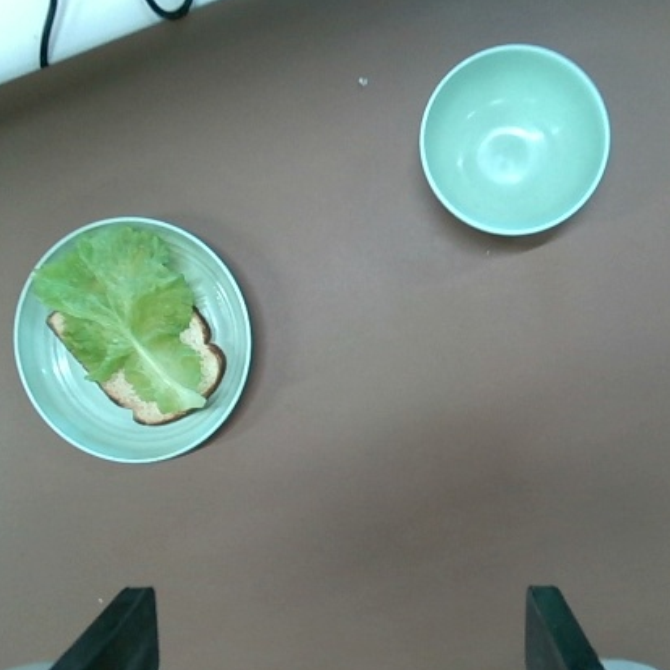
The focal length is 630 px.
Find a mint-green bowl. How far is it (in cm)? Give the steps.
Position in the image: (515, 128)
Endpoints: (447, 207), (583, 71)
Size in the image = √((583 − 447)² + (207 − 71)²) = 192 px
Physical size ≈ 13.5 cm
Distance = focal length × physical size / size in the image = 630 × 13.5 / 192 = 44.3 cm
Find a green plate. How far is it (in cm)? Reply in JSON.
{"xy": [70, 403], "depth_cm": 52.5}
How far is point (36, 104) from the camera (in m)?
0.527
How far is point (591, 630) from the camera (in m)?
0.516
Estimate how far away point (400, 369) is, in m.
0.516
